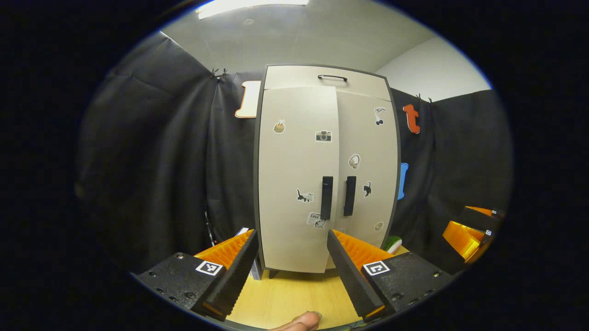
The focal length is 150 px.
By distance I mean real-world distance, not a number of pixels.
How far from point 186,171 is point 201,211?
0.939 feet

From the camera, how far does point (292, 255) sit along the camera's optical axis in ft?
1.392

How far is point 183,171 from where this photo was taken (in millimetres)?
589

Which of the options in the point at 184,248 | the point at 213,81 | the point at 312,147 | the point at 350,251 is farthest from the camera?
the point at 213,81

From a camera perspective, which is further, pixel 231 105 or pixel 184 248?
pixel 231 105

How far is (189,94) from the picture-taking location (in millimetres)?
538

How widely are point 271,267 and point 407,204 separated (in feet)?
3.193

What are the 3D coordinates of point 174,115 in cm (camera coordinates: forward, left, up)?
(47.7, 56.5, 28.4)

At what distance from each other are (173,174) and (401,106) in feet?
4.742

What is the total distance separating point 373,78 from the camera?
0.441 meters

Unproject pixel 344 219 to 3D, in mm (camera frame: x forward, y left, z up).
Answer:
(440, -167, -194)

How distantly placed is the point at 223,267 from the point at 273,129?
16.55 inches

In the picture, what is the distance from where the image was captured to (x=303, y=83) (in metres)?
0.449

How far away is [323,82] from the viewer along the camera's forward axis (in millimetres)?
448

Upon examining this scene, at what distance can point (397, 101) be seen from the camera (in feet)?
2.433

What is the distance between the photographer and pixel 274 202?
437 mm

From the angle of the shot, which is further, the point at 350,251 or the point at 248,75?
the point at 248,75
